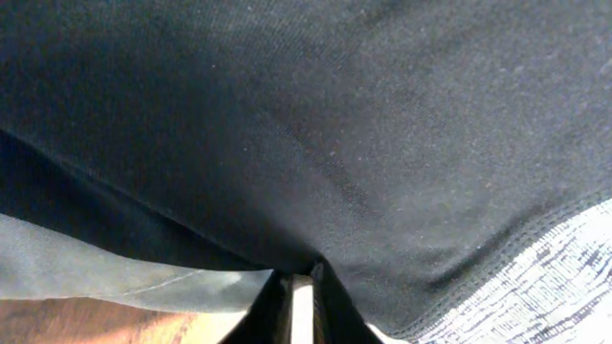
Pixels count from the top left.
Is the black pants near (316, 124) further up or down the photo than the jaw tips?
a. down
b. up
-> b
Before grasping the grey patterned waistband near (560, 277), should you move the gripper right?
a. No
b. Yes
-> b
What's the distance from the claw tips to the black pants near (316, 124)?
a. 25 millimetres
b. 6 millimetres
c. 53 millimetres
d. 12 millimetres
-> c
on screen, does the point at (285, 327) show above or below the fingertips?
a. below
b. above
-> a
